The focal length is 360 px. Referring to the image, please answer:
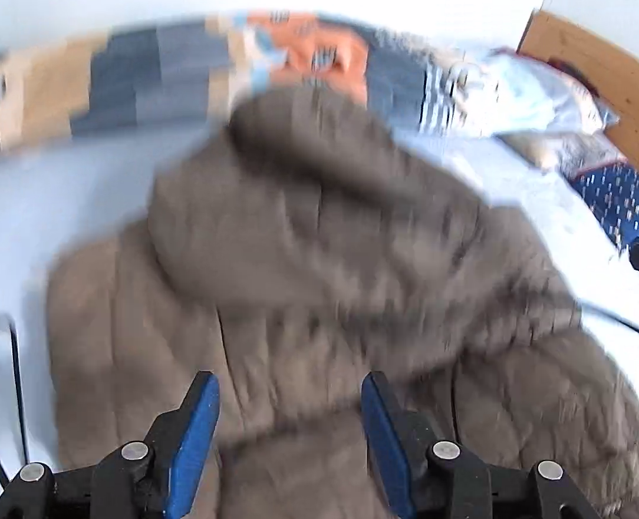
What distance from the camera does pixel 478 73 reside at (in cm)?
61.7

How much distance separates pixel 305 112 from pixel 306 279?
142 mm

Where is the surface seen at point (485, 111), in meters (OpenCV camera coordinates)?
(0.331, -0.296, 0.627)

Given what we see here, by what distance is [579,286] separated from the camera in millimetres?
437

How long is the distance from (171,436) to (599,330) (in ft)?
1.72

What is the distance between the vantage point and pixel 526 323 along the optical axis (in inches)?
11.93

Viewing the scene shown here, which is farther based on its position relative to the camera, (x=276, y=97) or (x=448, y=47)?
(x=448, y=47)

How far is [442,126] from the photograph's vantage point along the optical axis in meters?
0.66

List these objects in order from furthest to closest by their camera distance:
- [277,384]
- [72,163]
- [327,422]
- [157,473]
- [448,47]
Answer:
[448,47]
[72,163]
[327,422]
[277,384]
[157,473]

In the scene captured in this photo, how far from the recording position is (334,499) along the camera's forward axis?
0.18 metres

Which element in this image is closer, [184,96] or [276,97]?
[276,97]

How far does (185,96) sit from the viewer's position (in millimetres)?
488

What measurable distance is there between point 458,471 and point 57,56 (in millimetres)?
691

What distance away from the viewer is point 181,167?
266 millimetres

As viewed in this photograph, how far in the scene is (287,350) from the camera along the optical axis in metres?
0.20

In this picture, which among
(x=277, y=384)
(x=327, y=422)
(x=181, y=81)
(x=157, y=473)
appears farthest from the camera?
(x=181, y=81)

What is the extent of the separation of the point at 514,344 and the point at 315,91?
0.29 metres

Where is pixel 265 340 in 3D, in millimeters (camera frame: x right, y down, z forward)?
(-31, 47, 204)

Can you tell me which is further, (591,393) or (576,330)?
(576,330)

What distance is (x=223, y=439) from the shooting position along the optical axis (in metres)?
0.18

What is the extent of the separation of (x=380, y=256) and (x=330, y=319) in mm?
62

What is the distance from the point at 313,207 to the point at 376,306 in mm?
83

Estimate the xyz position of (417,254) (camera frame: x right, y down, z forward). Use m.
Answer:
(0.071, -0.004, 0.260)
